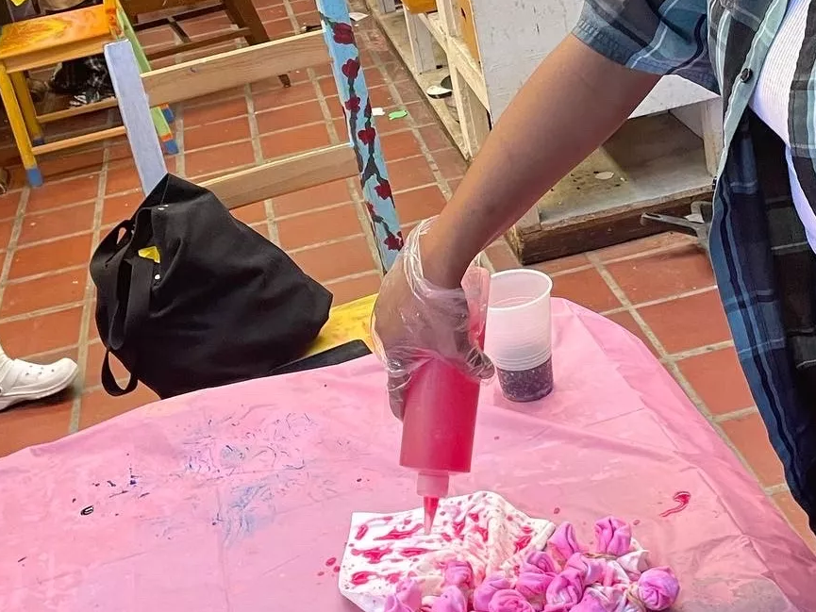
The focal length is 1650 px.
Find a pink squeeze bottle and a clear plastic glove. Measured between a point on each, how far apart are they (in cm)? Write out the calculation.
Pink squeeze bottle: pixel (442, 421), depth: about 144.7 cm
Clear plastic glove: pixel (427, 322), depth: about 146.8 cm
Offset across the image: about 8.6 cm
Depth offset = 146.8 - 144.7 = 2.1 cm
Total distance = sqrt(offset across the image^2 + depth offset^2) = sqrt(8.6^2 + 2.1^2) = 8.9 cm
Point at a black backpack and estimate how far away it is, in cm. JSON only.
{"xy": [198, 297], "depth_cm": 204.7}
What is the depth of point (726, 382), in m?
2.474
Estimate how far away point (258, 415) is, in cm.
172.7
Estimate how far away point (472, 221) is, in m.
1.468
